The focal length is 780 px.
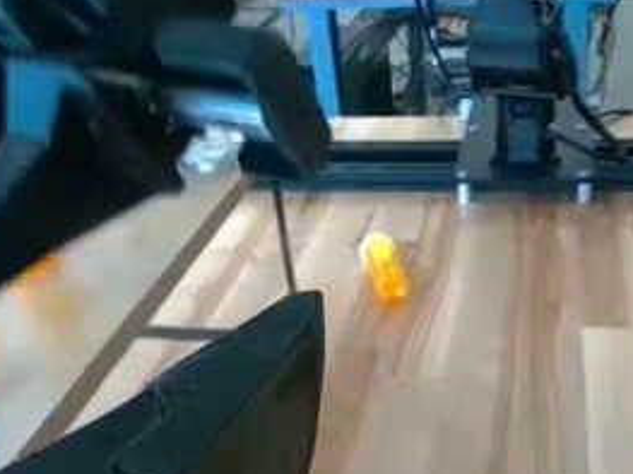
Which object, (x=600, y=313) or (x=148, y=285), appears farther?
(x=600, y=313)

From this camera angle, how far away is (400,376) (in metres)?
0.51

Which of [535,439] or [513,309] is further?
[513,309]

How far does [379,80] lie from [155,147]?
2048 millimetres

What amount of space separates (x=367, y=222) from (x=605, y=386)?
0.28 m

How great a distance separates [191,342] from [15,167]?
1.174 ft

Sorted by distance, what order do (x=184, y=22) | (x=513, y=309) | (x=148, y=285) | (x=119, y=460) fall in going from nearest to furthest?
(x=119, y=460) < (x=184, y=22) < (x=148, y=285) < (x=513, y=309)

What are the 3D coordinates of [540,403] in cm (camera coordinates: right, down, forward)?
(13.6, 10.1, 46.4)

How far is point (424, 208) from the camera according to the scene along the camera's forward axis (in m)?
0.70

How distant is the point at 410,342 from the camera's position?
0.53 metres

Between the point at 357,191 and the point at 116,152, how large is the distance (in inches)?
19.97

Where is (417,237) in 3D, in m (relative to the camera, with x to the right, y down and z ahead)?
(0.087, 0.000, 0.658)

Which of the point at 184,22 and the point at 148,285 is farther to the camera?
the point at 148,285

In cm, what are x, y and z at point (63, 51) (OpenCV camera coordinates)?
(-7.3, -5.5, 24.1)

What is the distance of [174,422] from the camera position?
0.07 metres

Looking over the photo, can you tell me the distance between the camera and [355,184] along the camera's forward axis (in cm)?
75.2

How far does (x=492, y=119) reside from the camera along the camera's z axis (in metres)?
0.77

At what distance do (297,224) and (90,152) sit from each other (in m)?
0.46

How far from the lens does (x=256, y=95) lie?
0.741ft

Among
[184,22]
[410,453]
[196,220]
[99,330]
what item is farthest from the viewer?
[410,453]

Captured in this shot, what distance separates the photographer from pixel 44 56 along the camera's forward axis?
0.24 m

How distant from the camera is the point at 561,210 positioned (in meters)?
0.66

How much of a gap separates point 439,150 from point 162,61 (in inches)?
21.64
